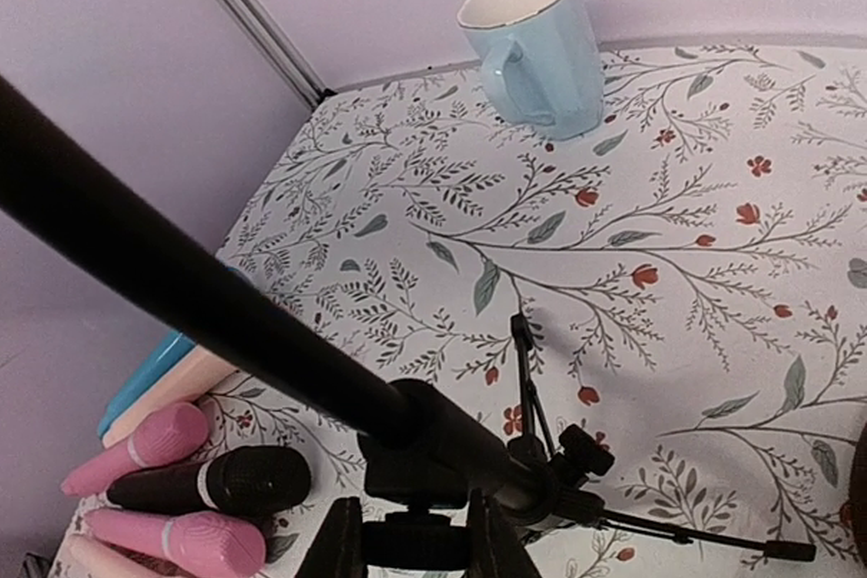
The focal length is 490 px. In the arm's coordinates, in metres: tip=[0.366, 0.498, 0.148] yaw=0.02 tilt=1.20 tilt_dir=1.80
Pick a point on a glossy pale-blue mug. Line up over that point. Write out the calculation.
Glossy pale-blue mug: pixel (525, 23)
Spot straight below the gripper: (416, 518)
Gap right in the picture ≈ 0.063 m
Gap up in the picture ≈ 0.252 m
Picture right, in the arm's axes = (cos(yaw), sin(yaw)) = (cos(0.02), sin(0.02)) = (1.000, 0.020)
Picture up, in the arm's axes = (-sin(yaw), cos(yaw)) = (-0.020, 1.000)
Move = gap right × picture right + gap up × picture up = 0.063 × (1.000, 0.020) + 0.252 × (-0.020, 1.000) = (0.058, 0.253) m
Target = tip + move = (0.366, 0.498) + (0.058, 0.253) = (0.424, 0.751) m
Distance to move = √(0.058² + 0.253²) = 0.260 m
Lined up to begin with (within 0.02 m)? 0.260 ≥ 0.02, so no
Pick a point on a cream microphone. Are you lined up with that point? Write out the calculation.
Cream microphone: pixel (199, 370)
Spot straight below the gripper: (416, 518)
Gap right in the picture ≈ -0.251 m
Gap up in the picture ≈ 0.152 m
Picture right, in the arm's axes = (cos(yaw), sin(yaw)) = (cos(0.02), sin(0.02)) = (1.000, 0.020)
Picture up, in the arm's axes = (-sin(yaw), cos(yaw)) = (-0.020, 1.000)
Move = gap right × picture right + gap up × picture up = -0.251 × (1.000, 0.020) + 0.152 × (-0.020, 1.000) = (-0.254, 0.147) m
Target = tip + move = (0.366, 0.498) + (-0.254, 0.147) = (0.112, 0.645) m
Distance to move = √((-0.254)² + 0.147²) = 0.293 m
Lined up (within 0.02 m)? 0.293 ≥ 0.02, so no
